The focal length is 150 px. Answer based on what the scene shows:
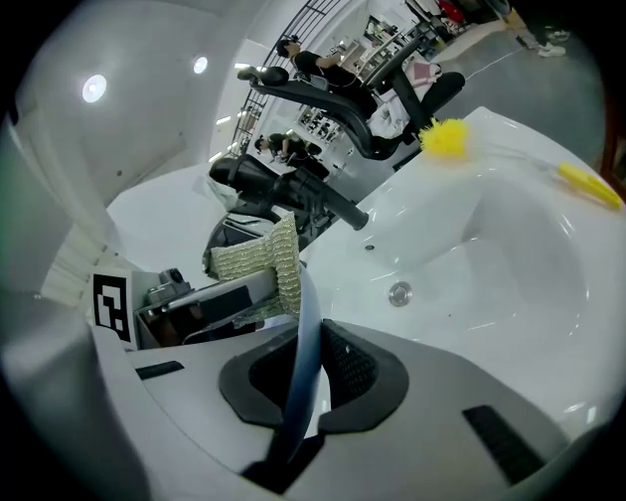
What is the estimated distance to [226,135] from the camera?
435.9 centimetres

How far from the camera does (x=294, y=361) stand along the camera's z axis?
8.2 cm

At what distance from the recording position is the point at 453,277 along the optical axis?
0.208 meters

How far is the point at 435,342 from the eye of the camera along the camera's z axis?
0.637 feet

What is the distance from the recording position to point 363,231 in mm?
314

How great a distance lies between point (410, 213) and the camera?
0.231 meters

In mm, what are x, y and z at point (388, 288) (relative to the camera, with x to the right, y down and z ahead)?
(175, 90, 323)

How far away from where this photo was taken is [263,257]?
0.148 meters

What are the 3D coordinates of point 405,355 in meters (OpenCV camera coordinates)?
(0.047, 0.054, 0.060)

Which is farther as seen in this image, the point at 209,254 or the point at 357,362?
the point at 209,254

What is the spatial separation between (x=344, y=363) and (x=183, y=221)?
102.66 inches

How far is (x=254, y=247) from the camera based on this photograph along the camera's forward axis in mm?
150

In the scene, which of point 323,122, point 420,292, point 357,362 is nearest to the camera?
point 357,362

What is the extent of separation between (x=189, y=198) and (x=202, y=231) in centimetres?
75.7

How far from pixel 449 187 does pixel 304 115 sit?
577.0 cm

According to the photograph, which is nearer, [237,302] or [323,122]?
[237,302]

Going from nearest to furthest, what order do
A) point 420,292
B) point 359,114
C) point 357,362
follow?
point 357,362, point 420,292, point 359,114

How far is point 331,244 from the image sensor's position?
1.332ft

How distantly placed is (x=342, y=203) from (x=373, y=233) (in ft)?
0.289

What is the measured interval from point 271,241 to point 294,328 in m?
0.083

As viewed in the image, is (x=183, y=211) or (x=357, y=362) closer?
(x=357, y=362)

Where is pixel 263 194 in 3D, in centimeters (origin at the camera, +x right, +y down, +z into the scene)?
(-35.9, -40.6, 102.4)

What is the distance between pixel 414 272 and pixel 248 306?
31.5cm
